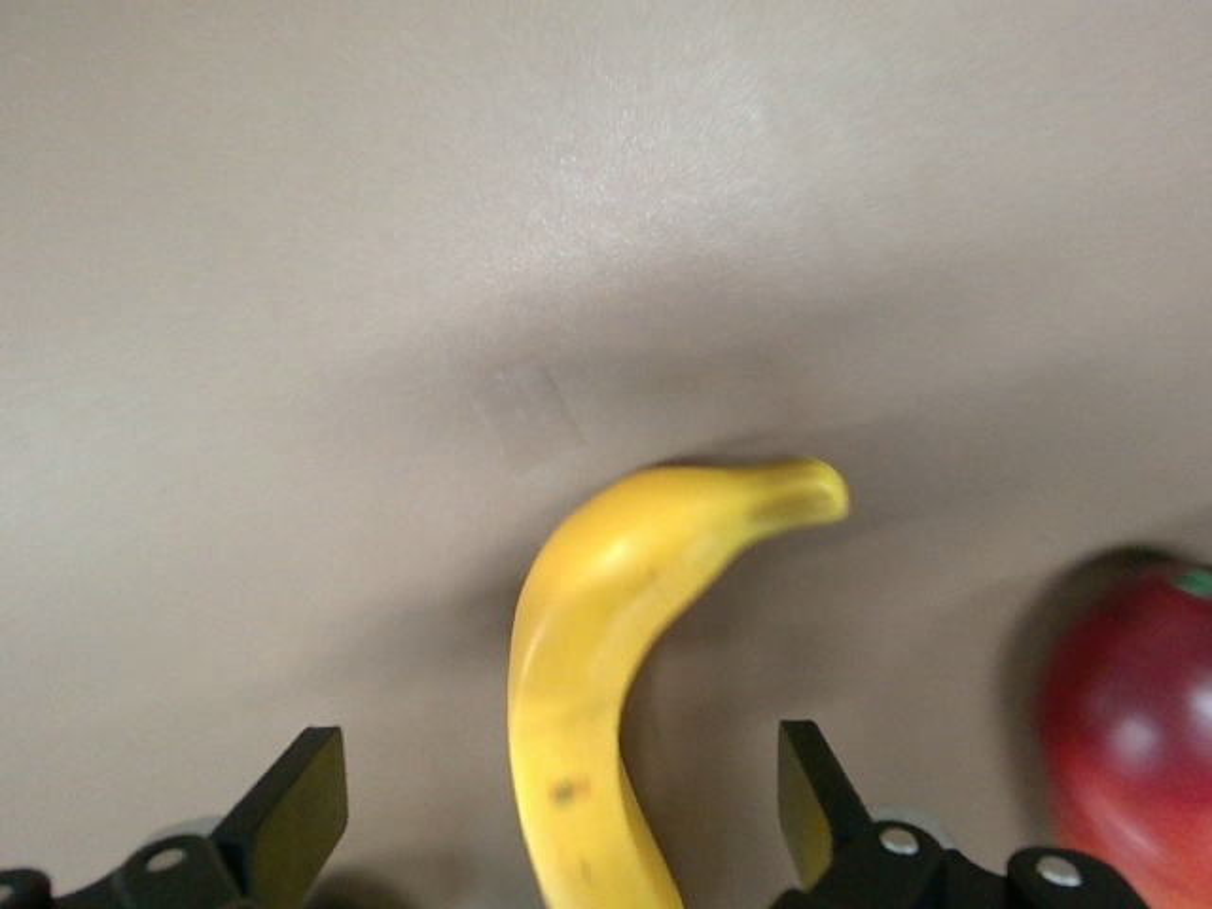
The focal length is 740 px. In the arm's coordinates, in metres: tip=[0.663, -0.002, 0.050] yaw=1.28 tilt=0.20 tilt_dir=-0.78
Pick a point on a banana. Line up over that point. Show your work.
Banana: pixel (599, 682)
Going straight down, the gripper lands at: (581, 678)
Error right in the image ~ 0.005 m
Error up in the image ~ -0.002 m
Image right, in the arm's axes = (cos(yaw), sin(yaw)) = (cos(1.28), sin(1.28)) = (0.287, 0.958)
Image up, in the arm's axes = (-sin(yaw), cos(yaw)) = (-0.958, 0.287)
Move = error right * image right + error up * image up = 0.005 * (0.287, 0.958) + (-0.002) * (-0.958, 0.287) = (0.003, 0.004) m
New position = tip + move = (0.663, -0.002) + (0.003, 0.004) = (0.666, 0.002) m
Distance to move = sqrt(0.003**2 + 0.004**2) = 0.005 m
Lined up before moving (within 0.02 m)? 0.005 < 0.02, so yes
